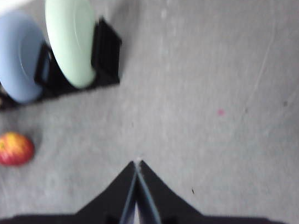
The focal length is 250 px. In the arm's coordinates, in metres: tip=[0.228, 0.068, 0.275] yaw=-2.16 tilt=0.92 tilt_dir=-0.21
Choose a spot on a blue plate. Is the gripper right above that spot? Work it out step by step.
Blue plate: at (17, 56)
Where the gripper would land: (218, 214)
Offset right in the picture ≈ -0.304 m
Offset up in the picture ≈ 0.273 m
Picture right, in the arm's axes = (cos(yaw), sin(yaw)) = (cos(-2.16), sin(-2.16)) = (-0.556, -0.831)
Picture up, in the arm's axes = (-sin(yaw), cos(yaw)) = (0.831, -0.556)
Move = offset right · picture right + offset up · picture up = -0.304 · (-0.556, -0.831) + 0.273 · (0.831, -0.556) = (0.396, 0.101) m
Goal = tip + move = (0.228, 0.068) + (0.396, 0.101) = (0.624, 0.169) m
Length of the move = √(0.396² + 0.101²) = 0.409 m
Lined up (within 0.02 m)? 0.409 ≥ 0.02, so no
